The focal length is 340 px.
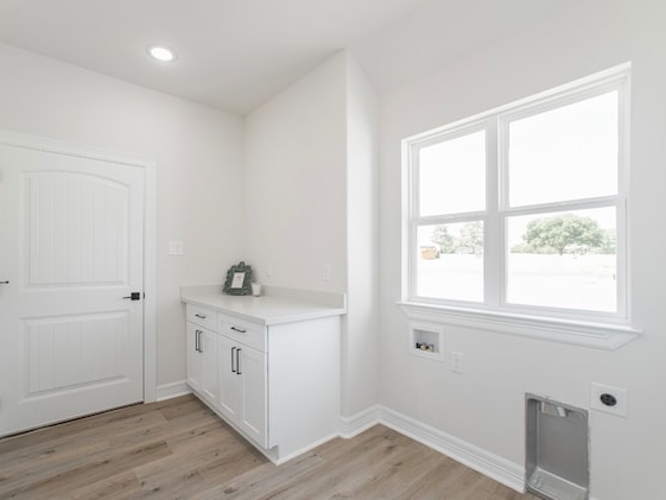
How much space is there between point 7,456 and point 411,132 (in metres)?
3.35

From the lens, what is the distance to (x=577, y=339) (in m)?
1.74

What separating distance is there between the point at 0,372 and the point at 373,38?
340 cm

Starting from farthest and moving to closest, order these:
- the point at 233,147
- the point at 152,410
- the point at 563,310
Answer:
the point at 233,147 > the point at 152,410 > the point at 563,310

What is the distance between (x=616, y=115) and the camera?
174 cm

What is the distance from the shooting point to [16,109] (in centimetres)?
230

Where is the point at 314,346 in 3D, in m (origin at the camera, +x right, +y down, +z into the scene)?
(-0.13, 0.63, 2.27)

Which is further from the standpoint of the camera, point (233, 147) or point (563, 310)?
point (233, 147)

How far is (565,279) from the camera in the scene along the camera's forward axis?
1885mm

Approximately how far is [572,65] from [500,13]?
0.50 m

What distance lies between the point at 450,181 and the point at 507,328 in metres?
1.01

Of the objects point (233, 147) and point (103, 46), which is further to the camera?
point (233, 147)

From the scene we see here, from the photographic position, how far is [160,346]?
2939 millimetres

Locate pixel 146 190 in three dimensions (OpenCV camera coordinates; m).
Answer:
(-1.59, -0.51, 2.86)

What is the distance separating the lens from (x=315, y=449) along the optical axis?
7.26 feet

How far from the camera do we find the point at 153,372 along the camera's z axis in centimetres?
288

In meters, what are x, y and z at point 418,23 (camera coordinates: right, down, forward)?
(0.52, -1.40, 2.16)

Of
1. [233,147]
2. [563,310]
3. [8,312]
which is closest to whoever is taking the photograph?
[563,310]

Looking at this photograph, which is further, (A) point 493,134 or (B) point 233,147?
(B) point 233,147

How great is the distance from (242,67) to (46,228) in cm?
189

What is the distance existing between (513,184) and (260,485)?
2225 mm

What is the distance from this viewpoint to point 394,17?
7.13 ft

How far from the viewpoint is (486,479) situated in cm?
197
